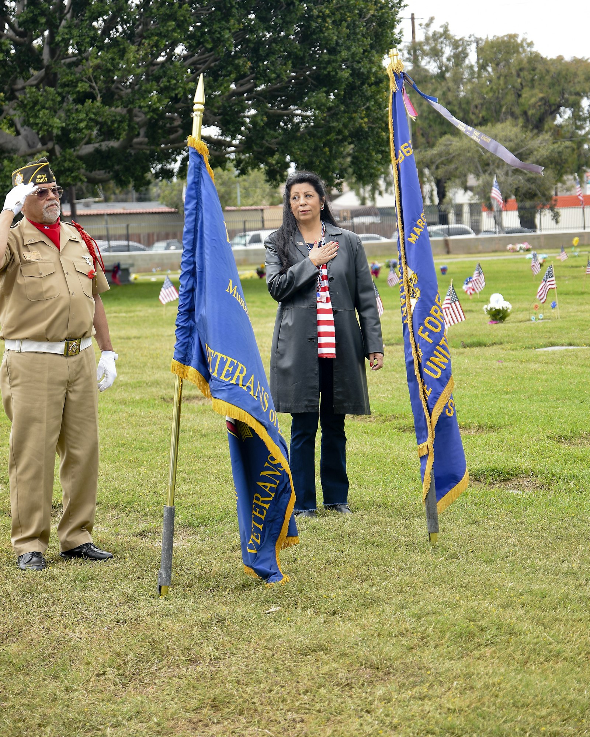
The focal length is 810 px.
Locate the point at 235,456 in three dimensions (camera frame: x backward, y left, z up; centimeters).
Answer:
(-405, 30, -44)

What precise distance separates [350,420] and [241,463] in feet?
12.9

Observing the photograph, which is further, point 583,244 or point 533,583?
point 583,244

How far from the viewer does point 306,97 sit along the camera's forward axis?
23.4m

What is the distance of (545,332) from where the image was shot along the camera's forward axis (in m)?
12.7

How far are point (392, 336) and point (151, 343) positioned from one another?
13.3 feet

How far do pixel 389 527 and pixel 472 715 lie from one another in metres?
2.04

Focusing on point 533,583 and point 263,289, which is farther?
point 263,289

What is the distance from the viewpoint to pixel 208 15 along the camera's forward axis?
21.3m

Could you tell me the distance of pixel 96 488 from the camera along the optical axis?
4656 millimetres

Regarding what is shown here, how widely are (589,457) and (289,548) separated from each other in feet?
9.02

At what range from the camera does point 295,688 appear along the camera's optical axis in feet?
10.0

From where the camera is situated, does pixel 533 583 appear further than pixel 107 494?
No

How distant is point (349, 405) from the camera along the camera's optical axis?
4.98 m

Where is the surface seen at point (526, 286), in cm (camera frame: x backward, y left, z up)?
(-2067, -590, 210)

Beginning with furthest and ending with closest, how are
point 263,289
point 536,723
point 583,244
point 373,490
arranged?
point 583,244 → point 263,289 → point 373,490 → point 536,723

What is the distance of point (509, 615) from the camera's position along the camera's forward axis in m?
3.55

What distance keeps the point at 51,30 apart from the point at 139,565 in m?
20.1

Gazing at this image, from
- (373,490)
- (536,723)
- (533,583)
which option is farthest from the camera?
(373,490)

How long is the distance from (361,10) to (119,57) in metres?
7.30

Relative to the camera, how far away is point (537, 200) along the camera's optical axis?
167ft

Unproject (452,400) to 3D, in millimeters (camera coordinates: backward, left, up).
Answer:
(-4691, -912, -187)

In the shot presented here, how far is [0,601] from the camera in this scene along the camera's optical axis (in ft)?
12.9
